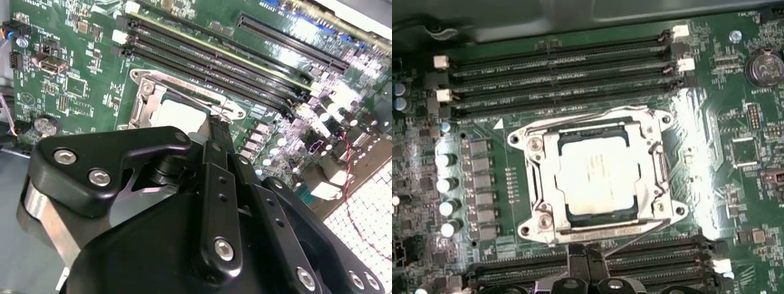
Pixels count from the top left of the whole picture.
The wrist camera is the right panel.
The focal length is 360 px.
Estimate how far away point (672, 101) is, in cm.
22.2
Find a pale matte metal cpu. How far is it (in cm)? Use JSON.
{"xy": [597, 178], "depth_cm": 21.1}
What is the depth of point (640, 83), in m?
0.222
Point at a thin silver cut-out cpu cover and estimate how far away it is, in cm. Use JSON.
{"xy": [535, 165], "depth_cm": 21.5}
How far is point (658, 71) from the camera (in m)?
0.220
